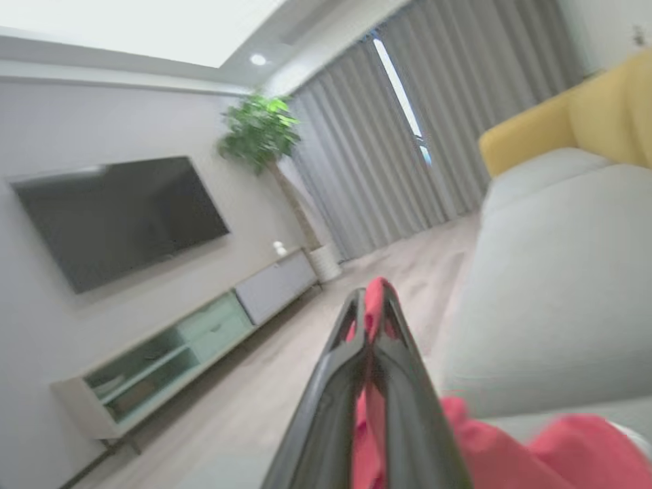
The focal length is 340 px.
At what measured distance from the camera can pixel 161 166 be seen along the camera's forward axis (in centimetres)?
272.8

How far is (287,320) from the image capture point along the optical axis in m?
2.871

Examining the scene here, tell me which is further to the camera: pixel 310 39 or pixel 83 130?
pixel 310 39

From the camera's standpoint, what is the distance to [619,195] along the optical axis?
0.761 metres

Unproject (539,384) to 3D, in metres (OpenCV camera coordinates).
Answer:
(0.287, 0.188, 0.406)

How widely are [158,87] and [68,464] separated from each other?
278.1cm

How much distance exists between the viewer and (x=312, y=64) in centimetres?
369.6

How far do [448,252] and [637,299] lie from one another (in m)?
2.018

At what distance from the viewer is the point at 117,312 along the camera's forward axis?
2189 mm

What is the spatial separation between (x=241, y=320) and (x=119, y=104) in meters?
1.896

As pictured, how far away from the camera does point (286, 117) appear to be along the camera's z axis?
3.464 meters

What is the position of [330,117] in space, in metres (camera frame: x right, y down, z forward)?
(0.059, -1.391, 3.837)

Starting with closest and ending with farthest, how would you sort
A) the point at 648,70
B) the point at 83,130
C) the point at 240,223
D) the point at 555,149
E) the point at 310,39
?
1. the point at 648,70
2. the point at 555,149
3. the point at 83,130
4. the point at 240,223
5. the point at 310,39

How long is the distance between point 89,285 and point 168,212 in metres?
0.754

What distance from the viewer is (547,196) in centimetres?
106.6

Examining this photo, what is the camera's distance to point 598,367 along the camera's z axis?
0.368 meters

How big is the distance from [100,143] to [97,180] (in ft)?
1.217

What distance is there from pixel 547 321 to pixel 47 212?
2.503 meters

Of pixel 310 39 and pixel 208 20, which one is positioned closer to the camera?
pixel 208 20

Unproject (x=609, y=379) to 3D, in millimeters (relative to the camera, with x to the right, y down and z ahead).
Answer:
(348, 166, 357)

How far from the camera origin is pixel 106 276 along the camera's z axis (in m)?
2.150

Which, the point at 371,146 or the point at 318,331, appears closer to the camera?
the point at 318,331

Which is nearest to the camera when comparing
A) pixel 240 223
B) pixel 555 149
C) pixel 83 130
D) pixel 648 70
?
pixel 648 70
